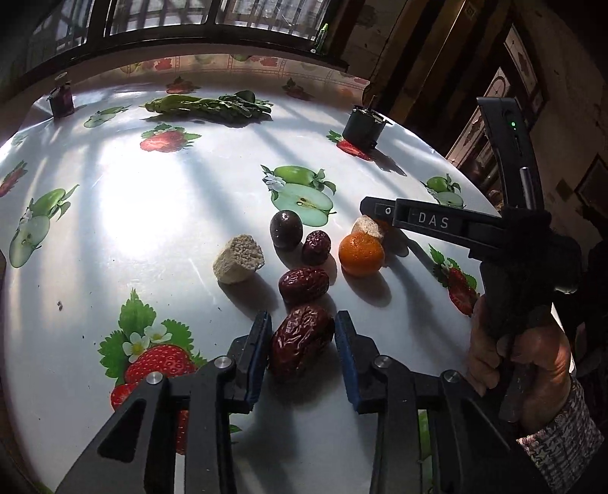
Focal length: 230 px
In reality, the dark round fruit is 22 mm wide.
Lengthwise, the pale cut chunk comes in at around 32 mm.
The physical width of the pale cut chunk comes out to 22 mm.
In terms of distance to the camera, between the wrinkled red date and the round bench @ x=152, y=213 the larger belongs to the round bench.
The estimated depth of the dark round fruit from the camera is 152 mm.
